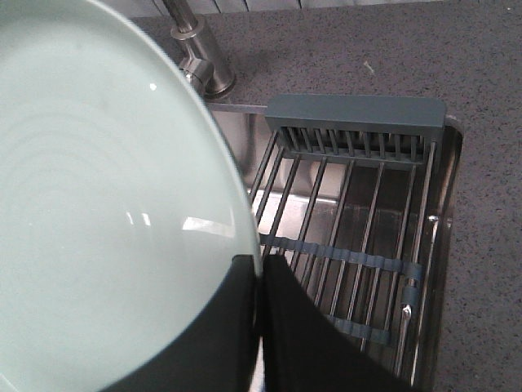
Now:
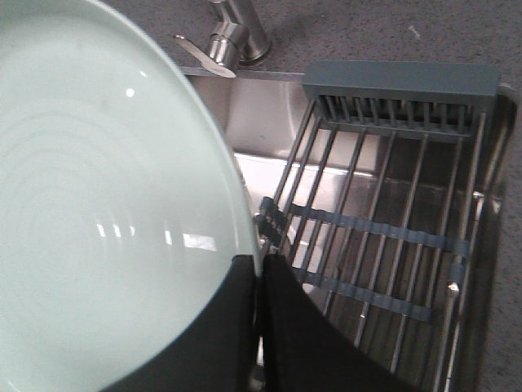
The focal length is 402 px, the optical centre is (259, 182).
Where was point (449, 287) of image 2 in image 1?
[404, 309]
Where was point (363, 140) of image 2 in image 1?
[324, 169]
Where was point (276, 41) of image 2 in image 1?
[240, 75]
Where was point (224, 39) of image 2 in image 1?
[189, 74]
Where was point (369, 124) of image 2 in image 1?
[329, 153]
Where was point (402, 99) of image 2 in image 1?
[359, 130]
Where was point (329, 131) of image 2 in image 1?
[291, 161]
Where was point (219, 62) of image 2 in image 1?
hidden
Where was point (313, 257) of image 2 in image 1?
hidden
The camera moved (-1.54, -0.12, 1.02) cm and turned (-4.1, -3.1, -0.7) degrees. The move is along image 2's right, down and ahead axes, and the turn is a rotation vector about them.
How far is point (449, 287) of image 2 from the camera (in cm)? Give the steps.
In image 1: (404, 309)
Lens distortion: small
Without the rotation = (404, 309) rotated by (4.1, 3.1, 0.7) degrees = (424, 282)
Parallax in x = 424 − 449 = -25 px
Pixels from centre = 424 − 259 = 165 px
Depth = (focal length × move right − pixels from centre × move ahead) / parallax = (402 × (-1.54) − 165 × 1.02) / (-25) = (-619.08 − 168.3) / (-25) = -787.38 / (-25) = 31.5 cm
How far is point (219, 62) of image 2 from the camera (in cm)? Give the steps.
In image 1: hidden, so can't triangulate
Depth by eye ≈ 44.8 cm
